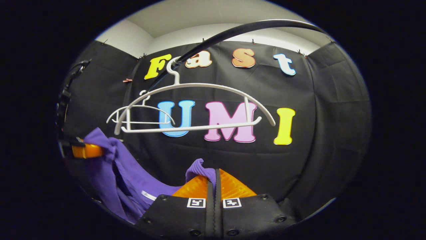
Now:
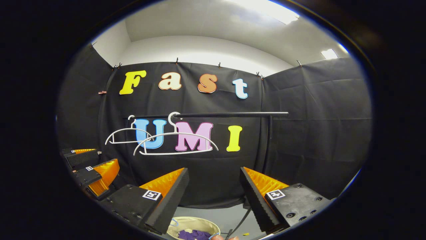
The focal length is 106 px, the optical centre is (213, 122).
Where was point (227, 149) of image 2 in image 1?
[275, 141]
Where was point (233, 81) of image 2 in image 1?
[274, 56]
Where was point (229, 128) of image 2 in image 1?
[279, 111]
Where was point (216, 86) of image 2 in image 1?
[255, 60]
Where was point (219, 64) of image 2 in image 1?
[252, 41]
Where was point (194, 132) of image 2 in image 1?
[231, 115]
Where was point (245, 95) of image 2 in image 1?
[293, 71]
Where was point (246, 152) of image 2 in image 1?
[298, 147]
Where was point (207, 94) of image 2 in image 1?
[245, 69]
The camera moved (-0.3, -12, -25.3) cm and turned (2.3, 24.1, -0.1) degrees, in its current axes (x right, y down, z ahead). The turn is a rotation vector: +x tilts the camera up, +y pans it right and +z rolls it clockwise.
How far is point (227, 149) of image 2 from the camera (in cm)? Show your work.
In image 1: (275, 141)
Lens distortion: too large to triangulate
Depth: about 100.2 cm
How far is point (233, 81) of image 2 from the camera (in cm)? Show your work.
In image 1: (274, 56)
Lens distortion: too large to triangulate
Depth: about 109.0 cm
